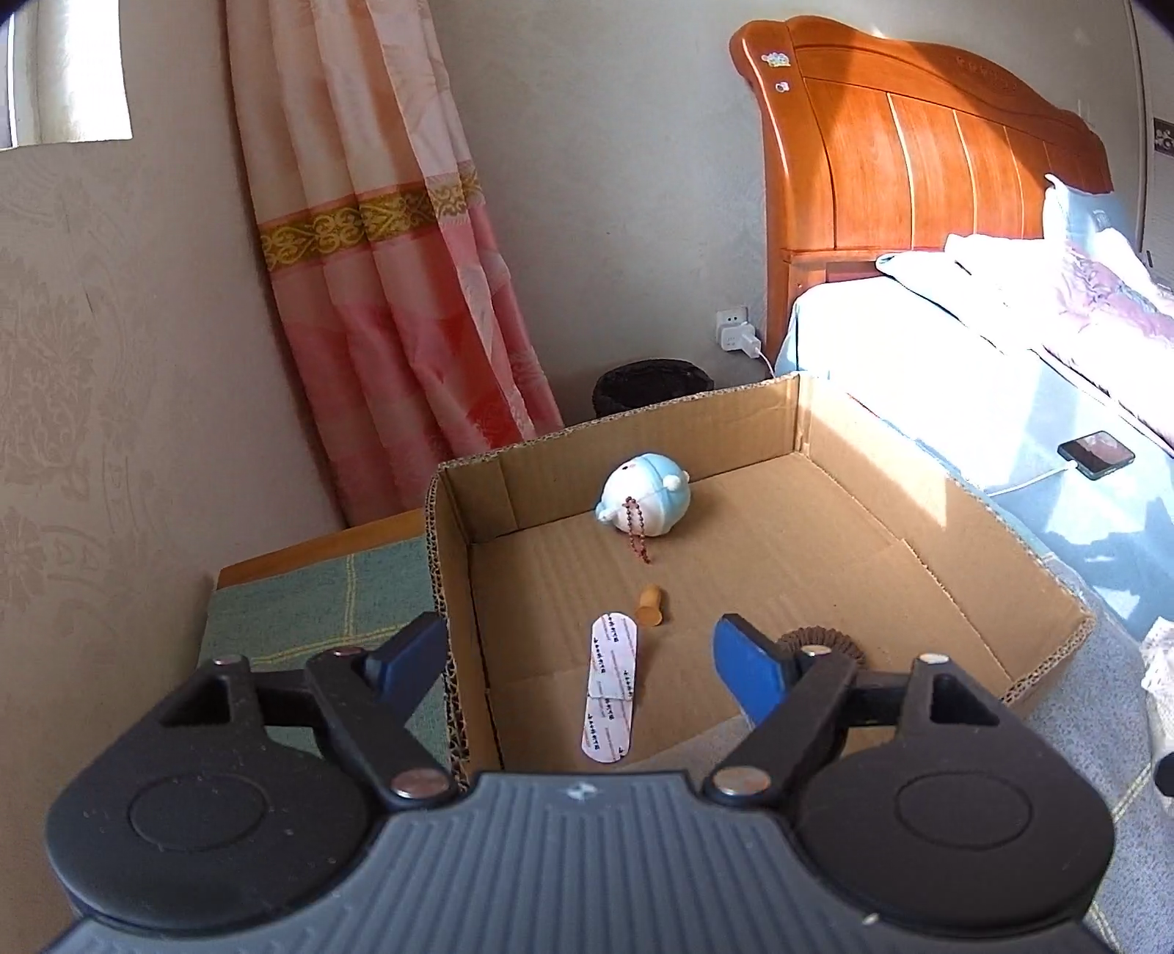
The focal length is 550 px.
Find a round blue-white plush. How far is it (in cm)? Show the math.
Location: (644, 503)
Endpoints: (606, 478), (687, 511)
Apparent span = sqrt((687 - 606)**2 + (511 - 478)**2) = 87 px
Physical span ~ 4.9 cm
Depth = focal length * physical span / apparent span = 550 * 4.9 / 87 = 31.0 cm
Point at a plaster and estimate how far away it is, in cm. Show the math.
Location: (614, 685)
Endpoints: (586, 685), (635, 689)
Apparent span = sqrt((635 - 586)**2 + (689 - 685)**2) = 49 px
Physical span ~ 2.2 cm
Depth = focal length * physical span / apparent span = 550 * 2.2 / 49 = 24.7 cm
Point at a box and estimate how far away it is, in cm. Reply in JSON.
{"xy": [954, 527], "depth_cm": 23.0}
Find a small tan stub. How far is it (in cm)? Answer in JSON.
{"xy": [650, 606], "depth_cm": 26.2}
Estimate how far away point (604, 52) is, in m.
0.822
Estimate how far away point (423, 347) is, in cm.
68.3
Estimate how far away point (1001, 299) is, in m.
0.734
